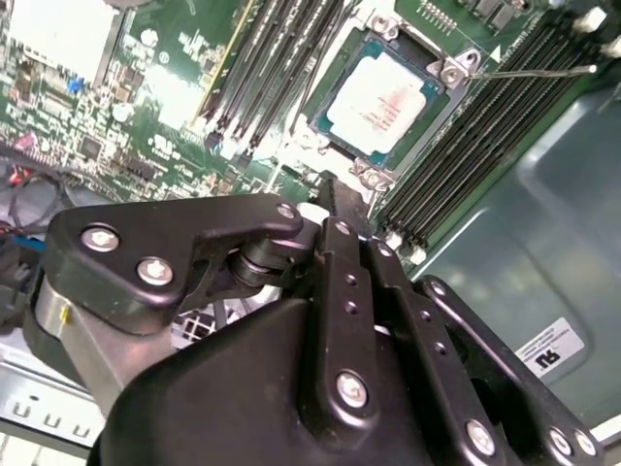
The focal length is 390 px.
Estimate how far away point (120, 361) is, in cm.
6.6
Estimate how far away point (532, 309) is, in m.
0.173
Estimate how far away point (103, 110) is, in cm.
22.2
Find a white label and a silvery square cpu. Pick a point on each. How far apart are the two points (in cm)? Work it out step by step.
White label: at (547, 348), depth ≈ 15.6 cm
Silvery square cpu: at (387, 96), depth ≈ 20.6 cm
Gap across the image ≈ 13.3 cm
Depth gap = 20.6 - 15.6 = 5.0 cm
Straight-line distance = √(gap across the image² + depth gap²) = √(13.3² + 5.0²) = 14.2 cm
